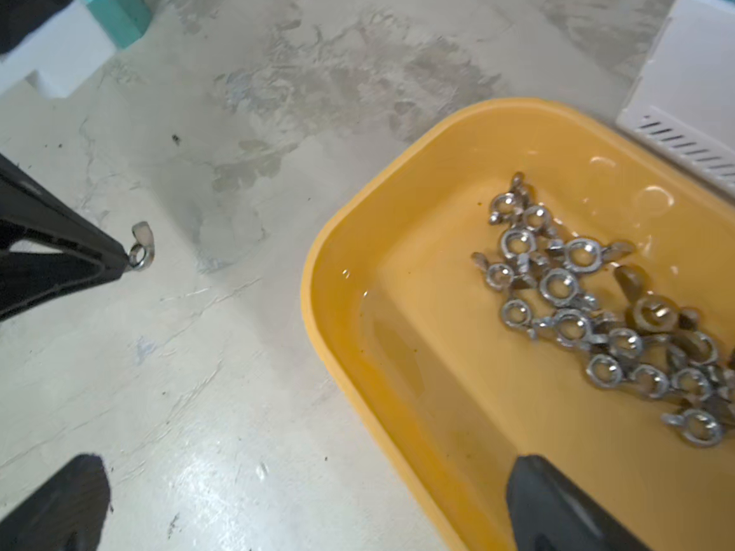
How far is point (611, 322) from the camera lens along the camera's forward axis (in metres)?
0.236

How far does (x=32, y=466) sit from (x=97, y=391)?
0.204ft

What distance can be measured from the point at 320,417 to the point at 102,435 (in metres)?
0.152

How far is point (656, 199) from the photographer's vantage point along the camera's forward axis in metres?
0.211

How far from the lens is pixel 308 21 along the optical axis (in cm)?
36.9

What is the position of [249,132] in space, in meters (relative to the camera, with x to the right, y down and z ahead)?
(-0.099, -0.111, 0.341)

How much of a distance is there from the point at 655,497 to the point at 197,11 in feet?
1.615

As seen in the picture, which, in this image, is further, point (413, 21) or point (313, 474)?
point (413, 21)

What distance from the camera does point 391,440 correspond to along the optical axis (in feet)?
0.613

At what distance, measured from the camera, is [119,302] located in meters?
0.307

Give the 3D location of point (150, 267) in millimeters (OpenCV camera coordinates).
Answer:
(-169, -5, 313)

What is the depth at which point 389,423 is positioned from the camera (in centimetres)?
20.8

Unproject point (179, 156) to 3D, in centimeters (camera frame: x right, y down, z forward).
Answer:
(-16.2, -9.6, 34.5)

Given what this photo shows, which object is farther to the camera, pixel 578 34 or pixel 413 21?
pixel 413 21

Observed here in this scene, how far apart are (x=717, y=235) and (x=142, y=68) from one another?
45.2 centimetres

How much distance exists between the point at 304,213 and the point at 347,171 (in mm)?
43

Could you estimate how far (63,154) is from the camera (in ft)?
1.217

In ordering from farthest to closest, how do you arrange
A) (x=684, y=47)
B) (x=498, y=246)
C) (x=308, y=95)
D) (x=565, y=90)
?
(x=308, y=95)
(x=565, y=90)
(x=498, y=246)
(x=684, y=47)

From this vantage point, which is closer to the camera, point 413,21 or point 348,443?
point 348,443

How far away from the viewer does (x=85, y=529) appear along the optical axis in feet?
0.281

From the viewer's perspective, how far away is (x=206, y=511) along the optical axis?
0.827 feet

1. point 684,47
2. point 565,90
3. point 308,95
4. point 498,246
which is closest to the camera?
point 684,47

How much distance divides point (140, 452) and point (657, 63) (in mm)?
361
